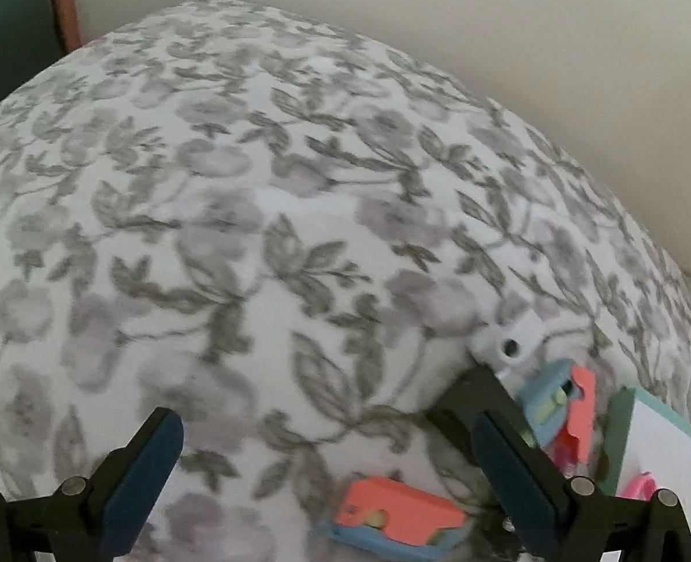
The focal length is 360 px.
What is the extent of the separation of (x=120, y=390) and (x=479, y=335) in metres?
0.228

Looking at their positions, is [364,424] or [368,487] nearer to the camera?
[368,487]

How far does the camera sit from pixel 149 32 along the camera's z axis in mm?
388

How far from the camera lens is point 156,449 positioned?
8.3cm

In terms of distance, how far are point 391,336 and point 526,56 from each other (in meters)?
0.417

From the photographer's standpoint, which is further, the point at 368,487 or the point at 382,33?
the point at 382,33

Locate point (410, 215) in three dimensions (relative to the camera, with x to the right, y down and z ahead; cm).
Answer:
(5.0, -5.0, 26.9)

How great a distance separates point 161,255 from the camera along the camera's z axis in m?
0.217

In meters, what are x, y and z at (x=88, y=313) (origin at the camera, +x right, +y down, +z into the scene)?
(-0.168, 0.018, 0.188)

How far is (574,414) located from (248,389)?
218mm

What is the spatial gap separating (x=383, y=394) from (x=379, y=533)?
0.082 m

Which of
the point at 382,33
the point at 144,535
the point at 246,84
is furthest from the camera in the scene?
the point at 382,33

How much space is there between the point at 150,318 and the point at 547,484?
21.6 centimetres

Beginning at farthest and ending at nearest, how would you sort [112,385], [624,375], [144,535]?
[624,375] > [112,385] > [144,535]

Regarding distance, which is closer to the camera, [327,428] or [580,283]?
[327,428]

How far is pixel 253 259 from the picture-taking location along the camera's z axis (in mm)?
227

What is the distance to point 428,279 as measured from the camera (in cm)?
24.5

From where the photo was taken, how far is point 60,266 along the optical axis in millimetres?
198

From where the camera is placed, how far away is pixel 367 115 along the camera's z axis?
1.075ft

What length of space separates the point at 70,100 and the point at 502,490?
51.3cm

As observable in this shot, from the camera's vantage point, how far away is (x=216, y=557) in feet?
0.454

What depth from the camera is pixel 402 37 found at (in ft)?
1.397

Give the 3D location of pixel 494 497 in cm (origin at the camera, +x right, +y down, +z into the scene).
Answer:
(9.8, 13.4, 18.1)
